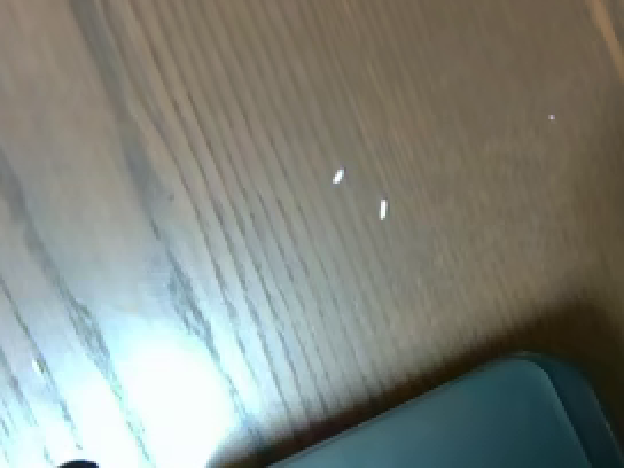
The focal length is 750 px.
please estimate depth for the spot at (184,448)
I'd estimate 12.1 inches.
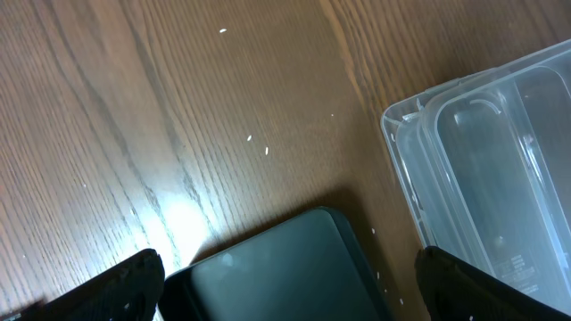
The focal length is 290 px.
please estimate depth for the spot at (176,237)
I'd estimate 11.6 inches.
